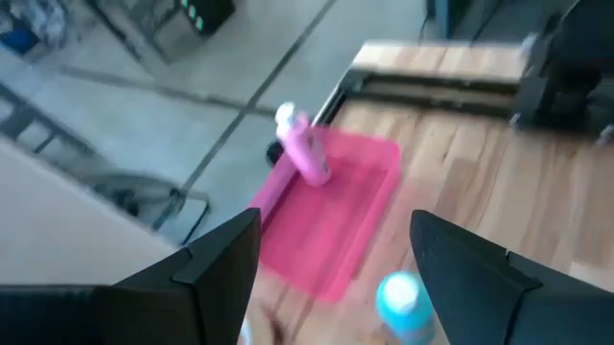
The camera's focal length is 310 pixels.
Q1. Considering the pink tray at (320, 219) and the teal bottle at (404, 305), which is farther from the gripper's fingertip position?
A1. pink tray

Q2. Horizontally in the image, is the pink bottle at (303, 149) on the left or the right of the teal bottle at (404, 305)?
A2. left

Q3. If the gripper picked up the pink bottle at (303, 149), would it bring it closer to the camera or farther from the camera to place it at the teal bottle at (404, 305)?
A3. closer

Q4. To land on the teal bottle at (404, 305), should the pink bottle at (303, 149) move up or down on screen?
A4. down

